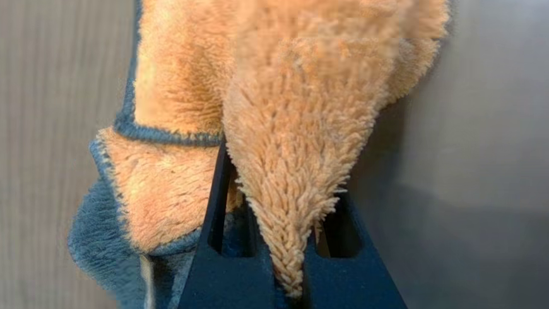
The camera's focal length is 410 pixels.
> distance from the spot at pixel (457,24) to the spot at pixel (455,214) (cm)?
5.1cm.
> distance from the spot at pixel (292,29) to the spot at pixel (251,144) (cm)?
2.7cm.
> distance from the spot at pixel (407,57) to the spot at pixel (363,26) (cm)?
1.9cm.
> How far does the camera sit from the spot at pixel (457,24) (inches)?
4.1in.
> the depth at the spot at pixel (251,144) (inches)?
3.5in.
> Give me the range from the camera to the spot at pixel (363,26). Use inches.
3.4in.
